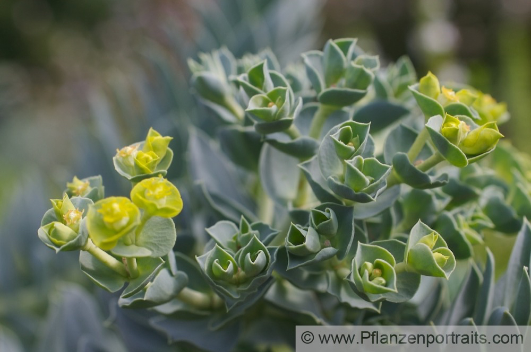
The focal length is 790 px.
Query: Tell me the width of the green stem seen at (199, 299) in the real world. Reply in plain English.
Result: 0.005 m wide.
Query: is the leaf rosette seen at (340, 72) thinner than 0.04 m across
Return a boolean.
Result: true
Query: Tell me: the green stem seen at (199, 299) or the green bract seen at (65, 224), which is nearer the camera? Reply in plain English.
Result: The green bract, I think.
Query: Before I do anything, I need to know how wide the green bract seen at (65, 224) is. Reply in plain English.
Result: Somewhere near 0.015 m.
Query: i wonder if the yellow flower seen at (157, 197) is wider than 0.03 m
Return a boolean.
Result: false
